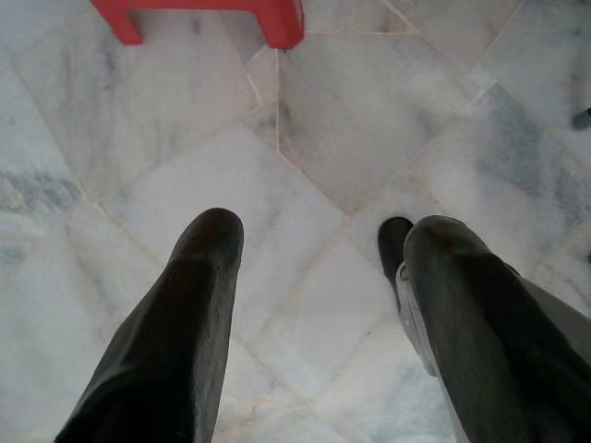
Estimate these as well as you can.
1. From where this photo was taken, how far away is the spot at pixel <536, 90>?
Approx. 626 millimetres
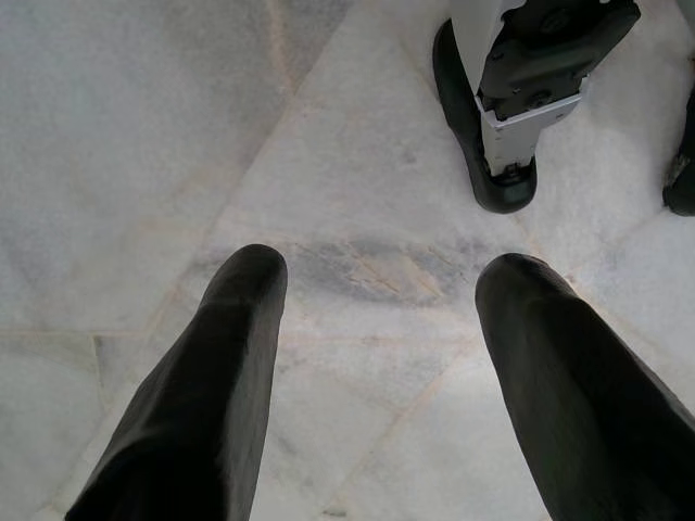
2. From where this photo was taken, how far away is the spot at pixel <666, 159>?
Approx. 482 millimetres
